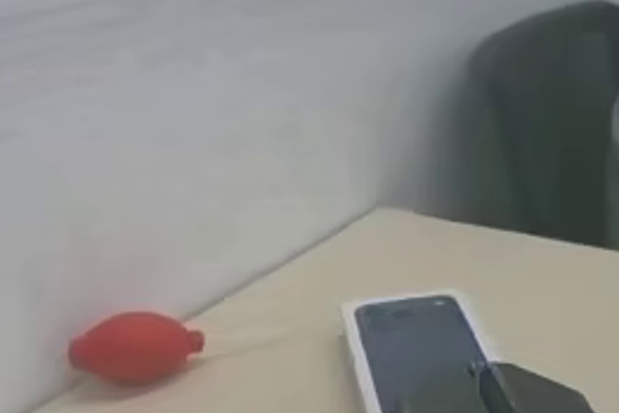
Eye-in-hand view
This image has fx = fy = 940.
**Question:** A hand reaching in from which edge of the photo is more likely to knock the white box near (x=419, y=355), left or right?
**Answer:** Right.

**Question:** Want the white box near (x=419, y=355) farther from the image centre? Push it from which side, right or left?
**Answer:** Left.

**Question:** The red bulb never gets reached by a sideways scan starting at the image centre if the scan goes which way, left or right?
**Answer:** Right.

